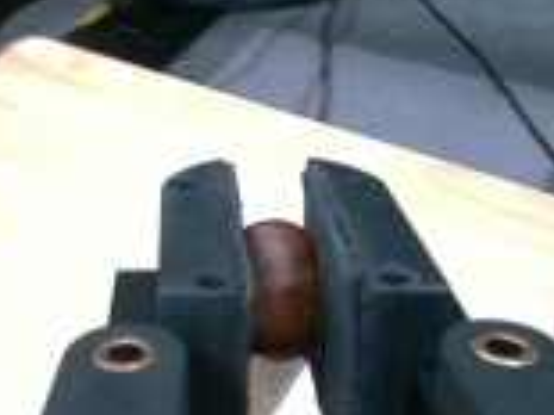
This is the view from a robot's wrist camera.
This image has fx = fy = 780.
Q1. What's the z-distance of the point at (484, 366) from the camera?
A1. about 2.7 in

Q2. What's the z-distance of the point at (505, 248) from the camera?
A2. about 18.6 in

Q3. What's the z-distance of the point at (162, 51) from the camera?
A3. about 69.4 in

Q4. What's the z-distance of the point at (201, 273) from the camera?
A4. about 3.1 in

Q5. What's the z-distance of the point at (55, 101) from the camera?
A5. about 24.8 in

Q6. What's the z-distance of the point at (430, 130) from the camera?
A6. about 58.4 in

